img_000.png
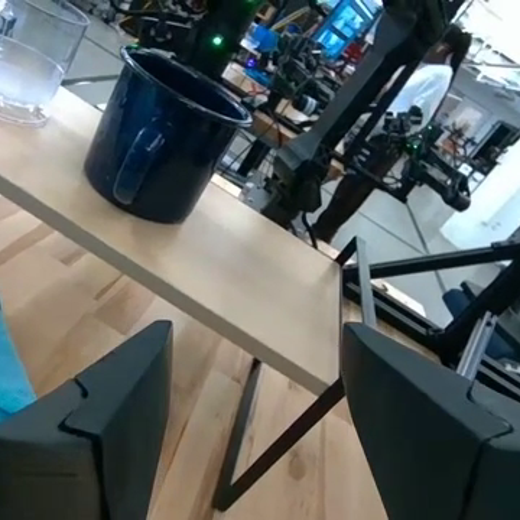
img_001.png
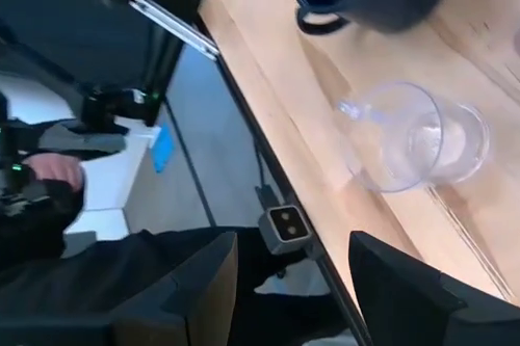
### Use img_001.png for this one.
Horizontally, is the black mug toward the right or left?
Right.

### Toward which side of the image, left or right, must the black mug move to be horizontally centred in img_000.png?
Right.

